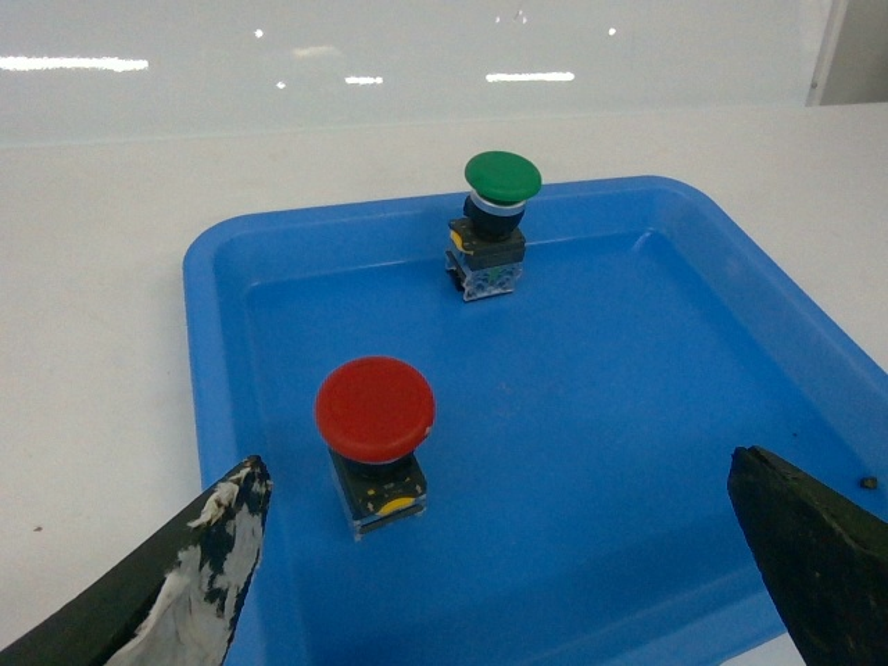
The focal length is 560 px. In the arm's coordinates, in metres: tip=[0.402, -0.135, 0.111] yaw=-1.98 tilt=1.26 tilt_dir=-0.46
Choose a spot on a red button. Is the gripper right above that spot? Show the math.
Red button: pixel (373, 411)
Spot straight below the gripper: (424, 655)
Gap right in the picture ≈ -0.025 m
Gap up in the picture ≈ 0.052 m
Picture right, in the arm's axes = (cos(yaw), sin(yaw)) = (cos(-1.98), sin(-1.98)) = (-0.398, -0.917)
Picture up, in the arm's axes = (-sin(yaw), cos(yaw)) = (0.917, -0.398)
Move = gap right × picture right + gap up × picture up = -0.025 × (-0.398, -0.917) + 0.052 × (0.917, -0.398) = (0.058, 0.002) m
New position = tip + move = (0.402, -0.135) + (0.058, 0.002) = (0.460, -0.133) m
Length of the move = √(0.058² + 0.002²) = 0.058 m
Lined up (within 0.02 m)? 0.058 ≥ 0.02, so no
